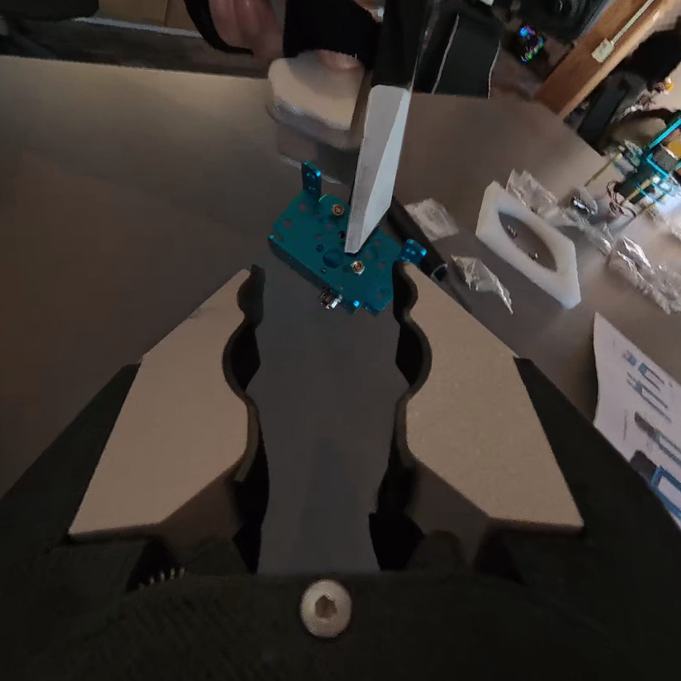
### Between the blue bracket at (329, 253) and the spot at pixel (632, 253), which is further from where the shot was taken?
The spot at pixel (632, 253).

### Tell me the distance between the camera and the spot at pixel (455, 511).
6.9 centimetres.

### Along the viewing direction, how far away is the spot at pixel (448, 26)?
181.6 centimetres.

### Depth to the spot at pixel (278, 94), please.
16.5 centimetres.

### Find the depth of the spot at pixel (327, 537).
18.4 centimetres.

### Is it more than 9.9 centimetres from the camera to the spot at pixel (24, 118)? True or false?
True.

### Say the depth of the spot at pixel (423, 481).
7.2 centimetres.

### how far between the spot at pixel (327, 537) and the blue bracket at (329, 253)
11.6 centimetres.

